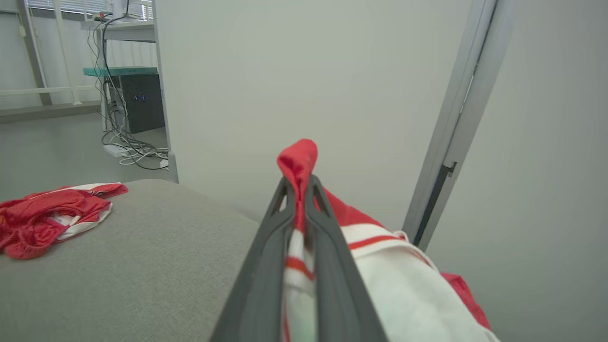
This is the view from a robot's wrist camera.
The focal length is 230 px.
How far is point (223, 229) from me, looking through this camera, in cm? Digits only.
43.3
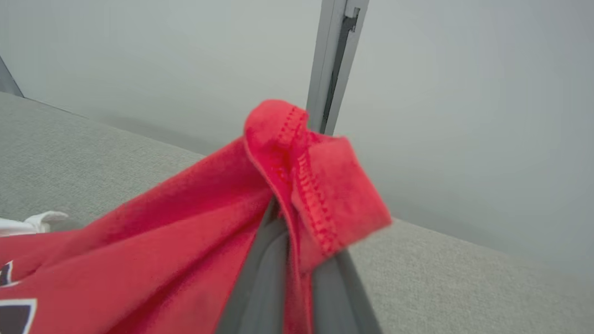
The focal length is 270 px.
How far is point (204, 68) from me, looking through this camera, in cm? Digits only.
51.7
